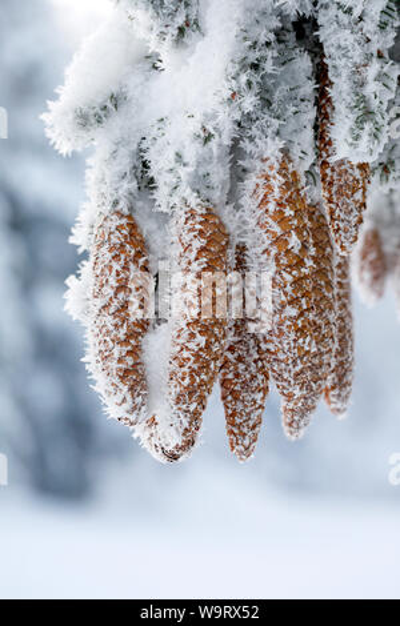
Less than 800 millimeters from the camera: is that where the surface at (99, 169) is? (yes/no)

yes

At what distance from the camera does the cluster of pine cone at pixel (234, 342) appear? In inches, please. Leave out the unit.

16.8

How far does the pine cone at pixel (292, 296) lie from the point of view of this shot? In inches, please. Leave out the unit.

15.6

